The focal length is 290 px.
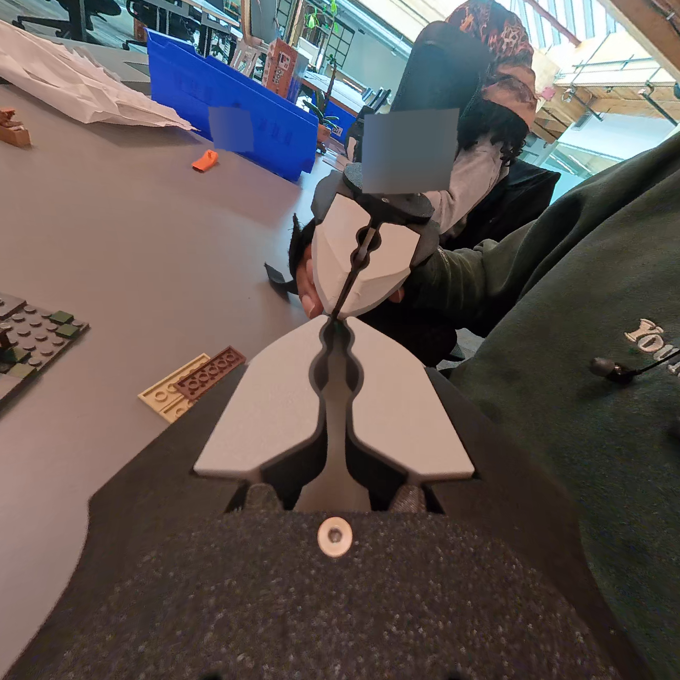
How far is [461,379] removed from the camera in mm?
280

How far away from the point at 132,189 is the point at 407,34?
20.356 ft

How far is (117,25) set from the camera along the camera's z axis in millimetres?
3500

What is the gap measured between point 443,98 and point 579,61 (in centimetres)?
747.1

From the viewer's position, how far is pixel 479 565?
4.6cm

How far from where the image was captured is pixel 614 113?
15.704ft

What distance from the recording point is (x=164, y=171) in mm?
360

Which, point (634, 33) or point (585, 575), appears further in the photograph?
point (634, 33)

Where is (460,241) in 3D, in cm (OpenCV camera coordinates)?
(43.8, -35.8, 103.3)

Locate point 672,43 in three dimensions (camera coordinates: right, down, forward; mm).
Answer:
(3743, -3336, 3213)

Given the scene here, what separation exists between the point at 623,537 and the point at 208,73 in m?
0.704

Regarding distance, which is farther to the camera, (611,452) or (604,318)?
(604,318)

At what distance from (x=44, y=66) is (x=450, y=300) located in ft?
1.852

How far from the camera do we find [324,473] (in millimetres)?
186

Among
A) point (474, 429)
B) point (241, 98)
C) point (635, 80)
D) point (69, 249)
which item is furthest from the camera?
point (635, 80)

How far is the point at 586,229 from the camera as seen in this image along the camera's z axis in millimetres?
256

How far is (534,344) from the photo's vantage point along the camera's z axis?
0.748ft

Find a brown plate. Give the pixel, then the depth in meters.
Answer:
[209,373], 0.191 meters

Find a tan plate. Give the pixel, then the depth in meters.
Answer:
(165, 399), 0.171 meters
